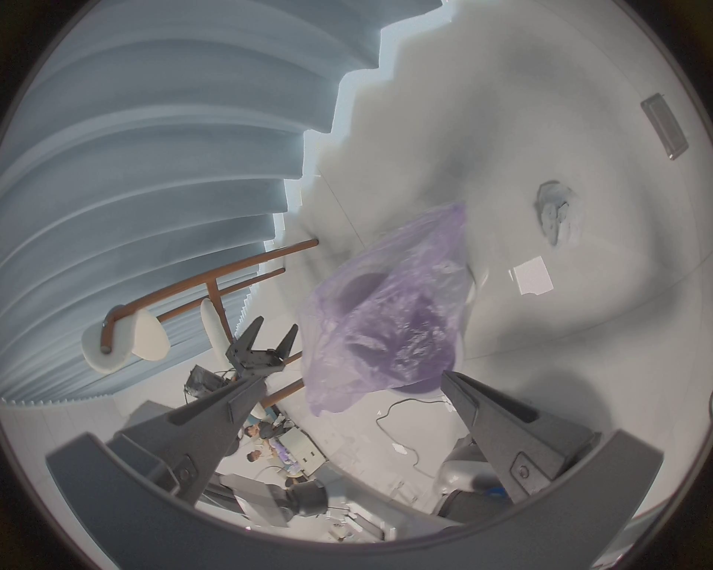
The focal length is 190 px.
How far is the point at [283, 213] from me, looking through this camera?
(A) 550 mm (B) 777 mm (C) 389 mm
B
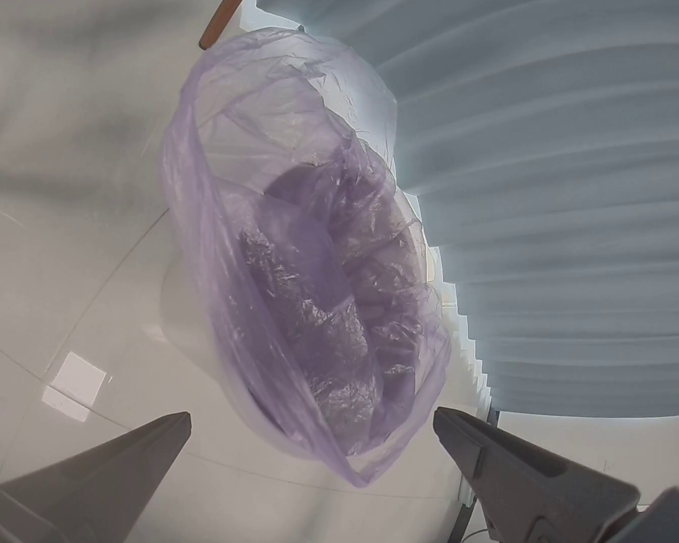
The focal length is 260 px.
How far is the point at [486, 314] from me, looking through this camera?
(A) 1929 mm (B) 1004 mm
B
